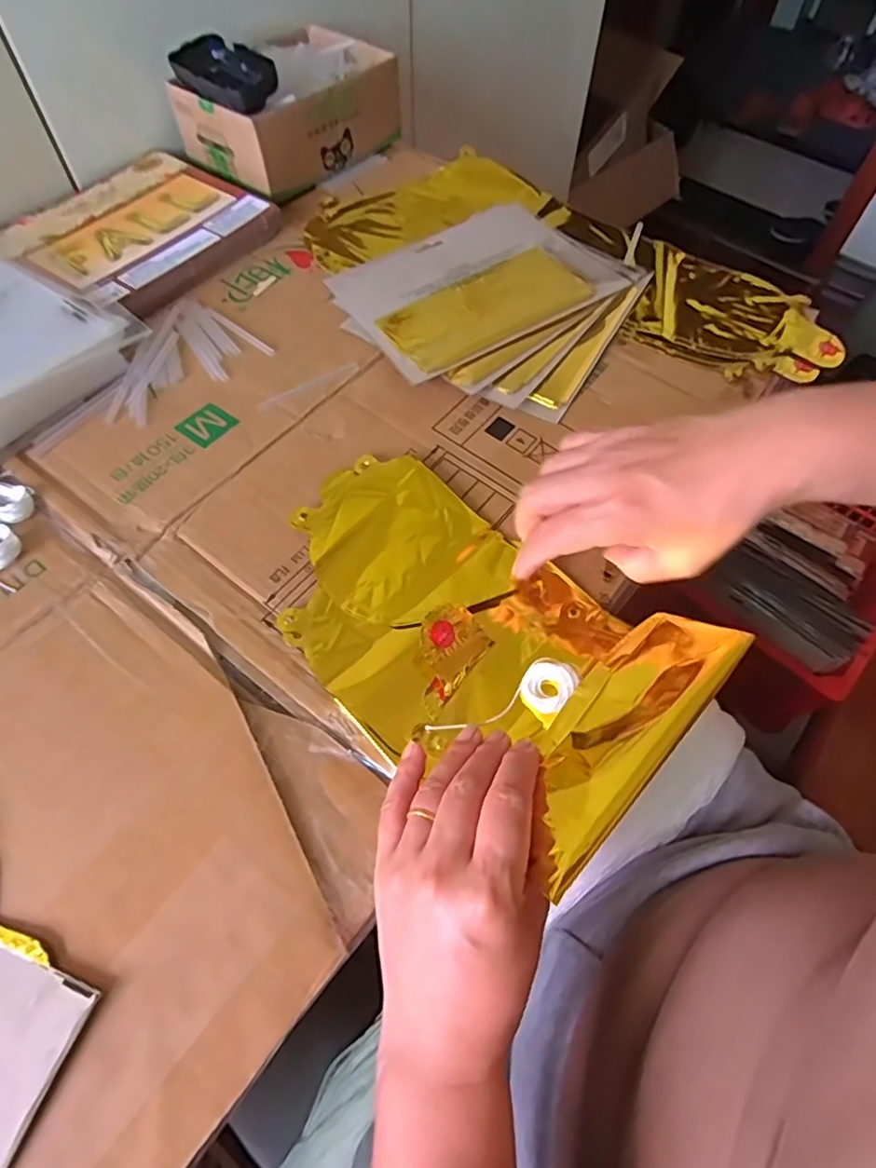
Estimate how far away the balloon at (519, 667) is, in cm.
32.7
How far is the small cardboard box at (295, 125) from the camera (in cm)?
57.3
